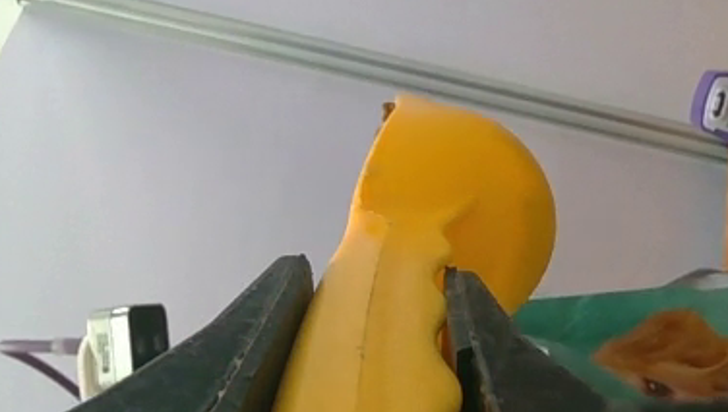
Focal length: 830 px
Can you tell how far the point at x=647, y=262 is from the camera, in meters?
1.004m
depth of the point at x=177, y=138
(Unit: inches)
41.1in
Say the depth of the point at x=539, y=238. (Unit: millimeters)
185mm
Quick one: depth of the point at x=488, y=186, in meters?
0.180m
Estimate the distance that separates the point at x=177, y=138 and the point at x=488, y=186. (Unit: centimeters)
90.5cm
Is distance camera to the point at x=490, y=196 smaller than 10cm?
no
